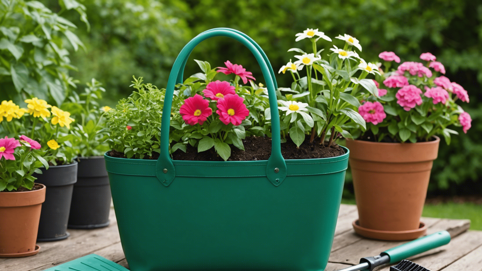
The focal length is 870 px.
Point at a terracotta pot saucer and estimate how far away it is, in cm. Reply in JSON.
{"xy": [390, 233], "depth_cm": 166.2}
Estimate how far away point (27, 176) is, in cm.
152.2
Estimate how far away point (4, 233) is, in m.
1.517
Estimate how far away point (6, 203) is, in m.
1.494
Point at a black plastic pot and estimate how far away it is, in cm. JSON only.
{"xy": [56, 201], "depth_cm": 160.6}
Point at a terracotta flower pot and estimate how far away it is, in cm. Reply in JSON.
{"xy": [391, 186], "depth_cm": 164.0}
